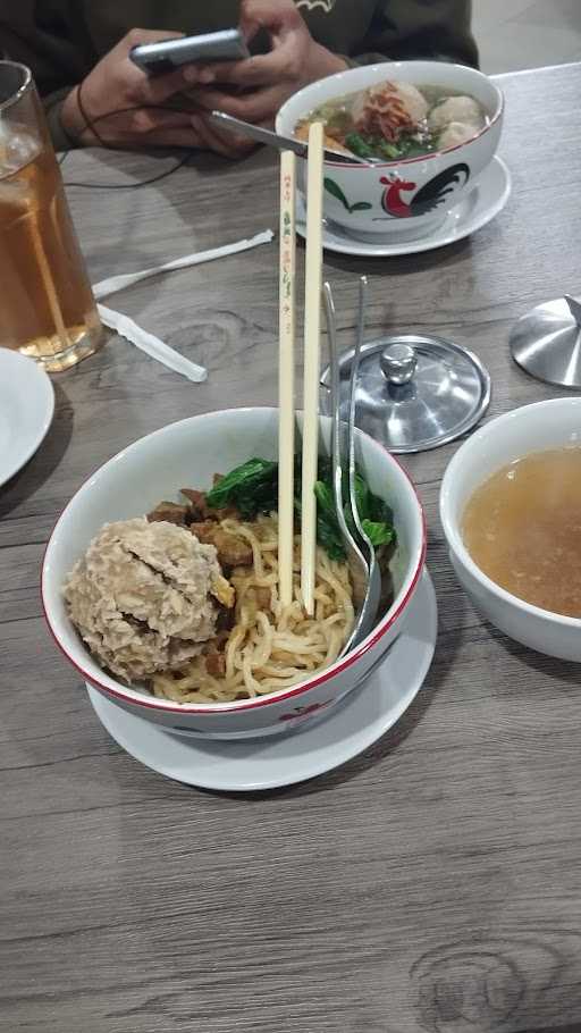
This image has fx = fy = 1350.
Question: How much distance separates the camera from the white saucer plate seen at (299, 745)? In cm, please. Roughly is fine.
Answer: 56

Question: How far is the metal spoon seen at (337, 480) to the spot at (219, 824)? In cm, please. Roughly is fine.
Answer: 15

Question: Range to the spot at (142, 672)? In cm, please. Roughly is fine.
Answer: 55

